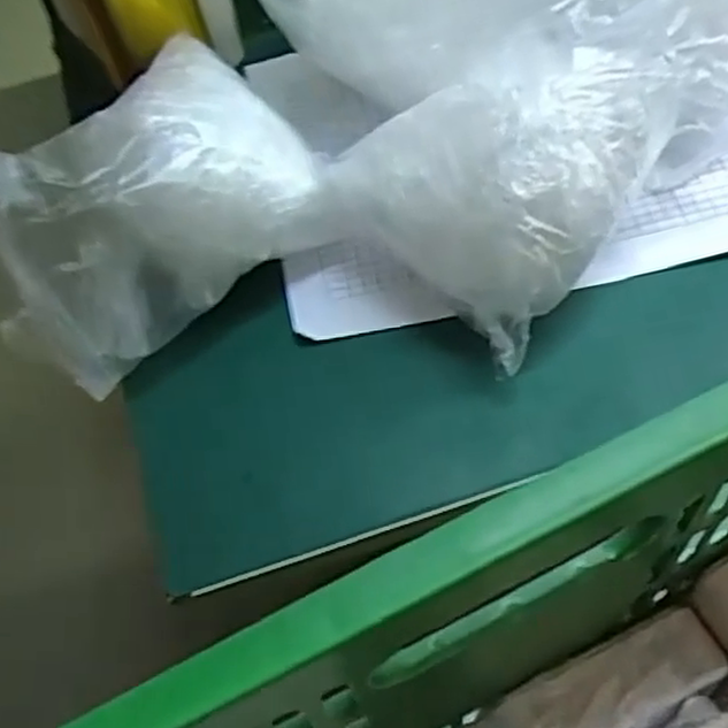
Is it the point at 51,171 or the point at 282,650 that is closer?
the point at 282,650

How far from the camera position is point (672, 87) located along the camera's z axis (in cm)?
34.3

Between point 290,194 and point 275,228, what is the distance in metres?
0.017

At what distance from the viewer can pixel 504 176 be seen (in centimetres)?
33.8

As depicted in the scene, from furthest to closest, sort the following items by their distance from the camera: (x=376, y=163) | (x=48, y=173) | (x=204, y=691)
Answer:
(x=376, y=163) > (x=48, y=173) > (x=204, y=691)

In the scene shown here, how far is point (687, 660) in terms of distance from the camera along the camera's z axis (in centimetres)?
44.1

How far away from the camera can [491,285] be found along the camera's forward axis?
0.361 meters

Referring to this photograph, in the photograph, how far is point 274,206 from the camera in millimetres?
374

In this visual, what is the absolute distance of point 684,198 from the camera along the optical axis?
426mm

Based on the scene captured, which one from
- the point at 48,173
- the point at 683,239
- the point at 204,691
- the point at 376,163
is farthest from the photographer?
the point at 683,239

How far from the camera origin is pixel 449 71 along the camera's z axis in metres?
0.419

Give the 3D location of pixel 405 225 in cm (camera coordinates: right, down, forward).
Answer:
(1.8, -6.2, 37.1)

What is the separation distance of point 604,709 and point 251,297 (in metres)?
0.279

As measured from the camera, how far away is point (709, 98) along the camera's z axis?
0.375m

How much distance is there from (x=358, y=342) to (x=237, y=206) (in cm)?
8.8

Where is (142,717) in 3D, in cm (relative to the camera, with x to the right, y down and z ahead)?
(-6.8, 10.8, 25.1)

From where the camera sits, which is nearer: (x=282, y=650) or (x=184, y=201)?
(x=282, y=650)

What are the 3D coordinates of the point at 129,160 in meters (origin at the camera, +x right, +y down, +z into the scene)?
(-0.096, -0.083, 0.338)

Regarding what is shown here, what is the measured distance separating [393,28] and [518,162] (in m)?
0.117

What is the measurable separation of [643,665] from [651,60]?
0.301m

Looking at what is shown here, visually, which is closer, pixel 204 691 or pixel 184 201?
pixel 204 691

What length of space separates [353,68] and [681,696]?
14.37 inches

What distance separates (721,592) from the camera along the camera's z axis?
1.512 ft
